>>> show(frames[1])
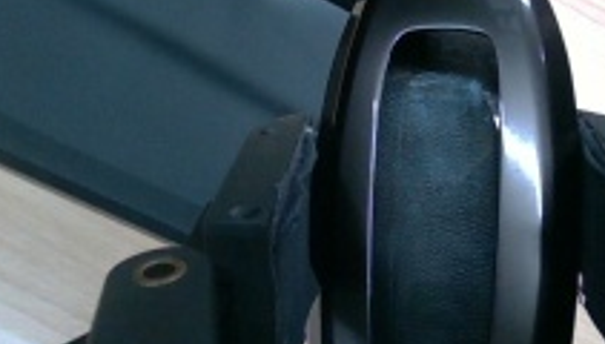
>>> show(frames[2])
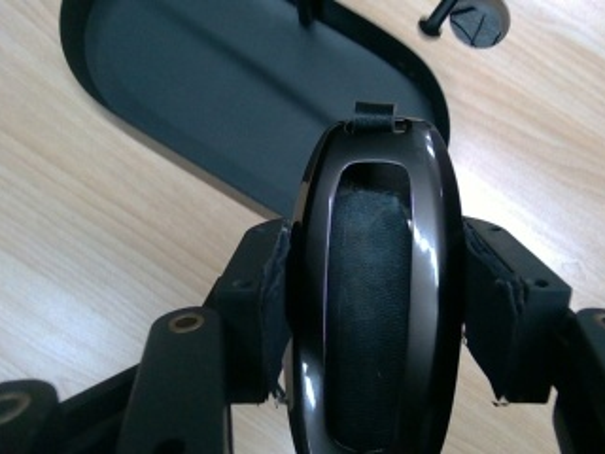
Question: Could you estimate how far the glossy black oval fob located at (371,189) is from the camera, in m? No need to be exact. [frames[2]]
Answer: 0.10

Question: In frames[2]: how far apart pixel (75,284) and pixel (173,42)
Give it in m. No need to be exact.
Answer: 0.20

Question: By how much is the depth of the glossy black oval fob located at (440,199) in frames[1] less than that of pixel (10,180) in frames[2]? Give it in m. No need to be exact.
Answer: 0.24

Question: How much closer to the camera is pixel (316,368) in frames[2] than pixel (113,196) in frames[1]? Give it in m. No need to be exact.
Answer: 0.25

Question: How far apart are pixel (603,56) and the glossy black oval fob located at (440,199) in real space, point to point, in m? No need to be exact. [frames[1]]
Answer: 0.30

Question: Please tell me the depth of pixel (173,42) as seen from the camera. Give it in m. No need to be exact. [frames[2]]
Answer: 0.33

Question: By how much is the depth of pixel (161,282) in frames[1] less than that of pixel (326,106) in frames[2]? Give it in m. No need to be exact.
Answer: 0.25

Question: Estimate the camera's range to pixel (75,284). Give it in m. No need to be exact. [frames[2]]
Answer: 0.32

